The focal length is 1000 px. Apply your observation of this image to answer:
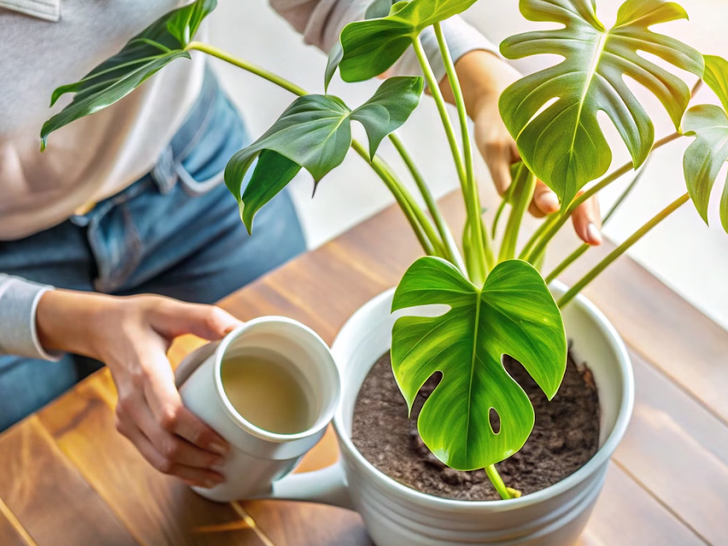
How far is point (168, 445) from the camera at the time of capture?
810 mm

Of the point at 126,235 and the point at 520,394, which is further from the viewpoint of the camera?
the point at 126,235

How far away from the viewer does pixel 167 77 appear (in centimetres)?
120

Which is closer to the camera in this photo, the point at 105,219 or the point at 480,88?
the point at 480,88

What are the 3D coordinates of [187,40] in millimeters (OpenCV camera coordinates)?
(-138, -183, 809)

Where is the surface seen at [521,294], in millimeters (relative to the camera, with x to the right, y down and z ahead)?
(93, 13, 588)

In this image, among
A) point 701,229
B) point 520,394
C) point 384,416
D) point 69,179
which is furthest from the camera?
point 701,229

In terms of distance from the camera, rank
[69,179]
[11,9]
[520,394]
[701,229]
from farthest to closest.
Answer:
1. [701,229]
2. [69,179]
3. [11,9]
4. [520,394]

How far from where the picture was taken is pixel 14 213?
1.17 metres

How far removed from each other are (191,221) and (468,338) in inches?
28.9

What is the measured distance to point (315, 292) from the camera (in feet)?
3.58

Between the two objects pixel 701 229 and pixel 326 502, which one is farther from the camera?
pixel 701 229

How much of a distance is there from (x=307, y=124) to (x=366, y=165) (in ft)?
5.13

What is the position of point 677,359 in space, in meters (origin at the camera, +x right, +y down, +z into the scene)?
(0.32, 0.09, 0.99)

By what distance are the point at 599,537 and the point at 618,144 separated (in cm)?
127

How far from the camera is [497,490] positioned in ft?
2.38

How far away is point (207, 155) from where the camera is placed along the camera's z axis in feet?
4.25

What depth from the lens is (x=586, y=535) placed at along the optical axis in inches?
34.2

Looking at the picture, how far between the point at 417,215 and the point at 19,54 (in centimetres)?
49

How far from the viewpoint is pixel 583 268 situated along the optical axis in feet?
3.54

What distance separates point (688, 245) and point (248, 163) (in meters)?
1.51

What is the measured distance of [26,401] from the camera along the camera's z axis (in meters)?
1.23

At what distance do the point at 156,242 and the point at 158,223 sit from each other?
0.02m
